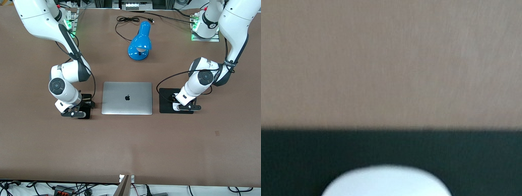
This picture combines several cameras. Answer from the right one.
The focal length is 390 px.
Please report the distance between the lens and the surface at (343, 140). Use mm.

Approximately 163mm.

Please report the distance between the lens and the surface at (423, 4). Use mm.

Approximately 164mm.

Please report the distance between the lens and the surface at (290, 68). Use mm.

Approximately 161mm.

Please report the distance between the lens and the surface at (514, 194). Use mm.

Approximately 168mm.

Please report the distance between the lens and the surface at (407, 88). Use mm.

Approximately 164mm.

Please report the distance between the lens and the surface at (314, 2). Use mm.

Approximately 161mm.

